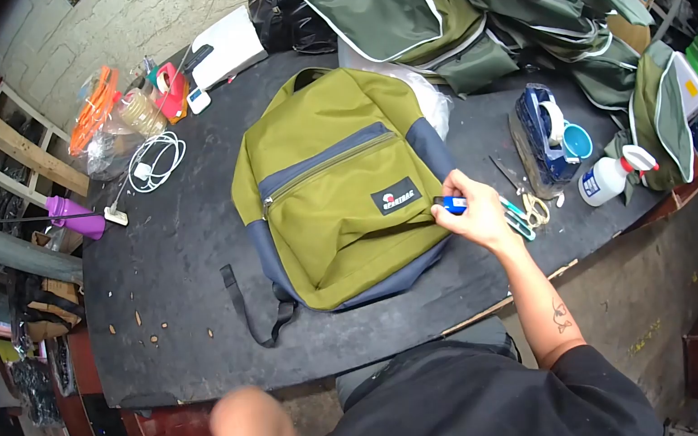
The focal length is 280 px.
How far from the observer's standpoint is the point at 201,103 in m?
0.67

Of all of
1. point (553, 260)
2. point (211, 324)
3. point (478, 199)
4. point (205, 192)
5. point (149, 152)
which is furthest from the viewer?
point (149, 152)

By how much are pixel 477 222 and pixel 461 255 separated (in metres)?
0.14

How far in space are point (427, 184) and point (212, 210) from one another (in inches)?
17.60

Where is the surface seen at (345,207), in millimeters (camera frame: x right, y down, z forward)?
(-5, -15, 377)

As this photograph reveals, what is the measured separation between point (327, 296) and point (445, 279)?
7.80 inches

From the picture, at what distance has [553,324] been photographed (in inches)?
10.86

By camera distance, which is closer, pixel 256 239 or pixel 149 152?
pixel 256 239

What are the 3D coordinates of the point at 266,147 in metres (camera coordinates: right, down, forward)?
(-0.149, -0.127, 0.471)

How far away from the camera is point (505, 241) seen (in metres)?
0.32

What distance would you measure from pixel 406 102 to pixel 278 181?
0.837 feet

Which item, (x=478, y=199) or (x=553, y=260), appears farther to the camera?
(x=553, y=260)

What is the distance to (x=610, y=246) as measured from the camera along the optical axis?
106.9 centimetres

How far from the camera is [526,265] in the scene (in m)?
0.30

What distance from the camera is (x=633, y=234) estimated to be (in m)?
1.06

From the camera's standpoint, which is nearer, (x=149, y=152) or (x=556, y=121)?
(x=556, y=121)

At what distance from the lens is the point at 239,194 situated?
1.605 ft

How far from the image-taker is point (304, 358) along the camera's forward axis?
0.43 m

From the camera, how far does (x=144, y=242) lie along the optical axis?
1.870ft

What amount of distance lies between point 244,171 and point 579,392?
57.6 cm

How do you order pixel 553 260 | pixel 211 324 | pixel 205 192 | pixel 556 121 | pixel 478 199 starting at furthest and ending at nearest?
pixel 205 192
pixel 211 324
pixel 553 260
pixel 556 121
pixel 478 199

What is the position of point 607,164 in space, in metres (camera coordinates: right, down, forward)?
(0.478, -0.114, 0.344)

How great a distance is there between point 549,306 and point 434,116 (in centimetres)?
37.0
